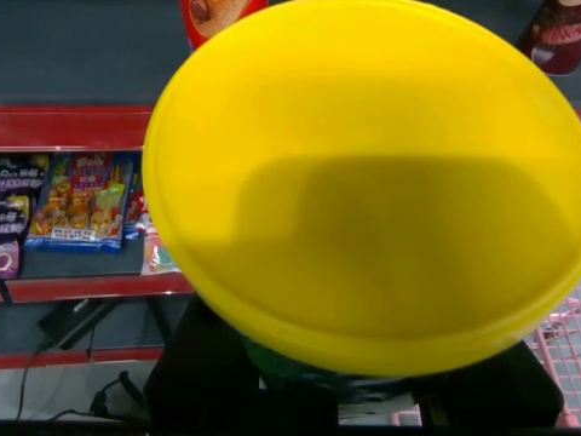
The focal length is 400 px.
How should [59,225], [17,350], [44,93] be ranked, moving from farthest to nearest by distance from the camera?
[17,350] → [59,225] → [44,93]

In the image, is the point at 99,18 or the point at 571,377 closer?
the point at 99,18

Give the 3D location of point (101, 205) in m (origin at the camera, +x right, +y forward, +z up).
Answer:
(-0.348, 0.727, 0.022)

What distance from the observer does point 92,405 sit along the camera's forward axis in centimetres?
102.3

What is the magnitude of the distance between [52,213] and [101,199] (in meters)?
0.085

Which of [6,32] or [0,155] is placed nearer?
[6,32]

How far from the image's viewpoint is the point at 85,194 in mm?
732

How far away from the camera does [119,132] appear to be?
0.352 m

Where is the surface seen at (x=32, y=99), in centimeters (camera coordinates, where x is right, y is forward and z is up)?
(-22.1, 33.8, 10.1)

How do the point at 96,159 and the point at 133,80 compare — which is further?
the point at 96,159

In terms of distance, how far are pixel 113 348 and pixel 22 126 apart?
0.836m

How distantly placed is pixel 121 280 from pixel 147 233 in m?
0.094

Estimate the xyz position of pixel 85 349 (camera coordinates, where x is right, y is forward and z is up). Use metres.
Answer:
(-0.533, 1.023, -0.343)

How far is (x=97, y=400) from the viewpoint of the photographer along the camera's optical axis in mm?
1029

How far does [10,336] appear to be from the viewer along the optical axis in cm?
101.3

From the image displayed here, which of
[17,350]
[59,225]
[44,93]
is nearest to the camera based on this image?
[44,93]

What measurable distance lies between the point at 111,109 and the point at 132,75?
0.040 metres

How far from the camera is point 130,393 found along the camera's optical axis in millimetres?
1054

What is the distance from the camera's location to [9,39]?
375mm

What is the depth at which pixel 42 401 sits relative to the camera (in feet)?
3.369

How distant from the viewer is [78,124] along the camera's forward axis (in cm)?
34.5

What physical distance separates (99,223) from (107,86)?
42.4 centimetres

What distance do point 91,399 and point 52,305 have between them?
0.267 m
